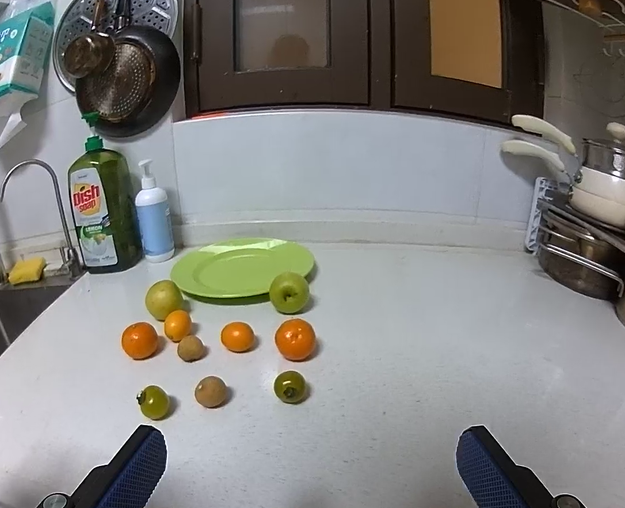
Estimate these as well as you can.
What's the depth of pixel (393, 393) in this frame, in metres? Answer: 0.300 m
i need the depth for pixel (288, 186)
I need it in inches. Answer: 25.8 in
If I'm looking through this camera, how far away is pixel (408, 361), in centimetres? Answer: 34.4 cm
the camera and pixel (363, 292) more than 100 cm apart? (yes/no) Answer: No
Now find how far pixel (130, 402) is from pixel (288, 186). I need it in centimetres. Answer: 47.2 cm
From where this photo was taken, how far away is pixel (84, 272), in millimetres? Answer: 614 mm
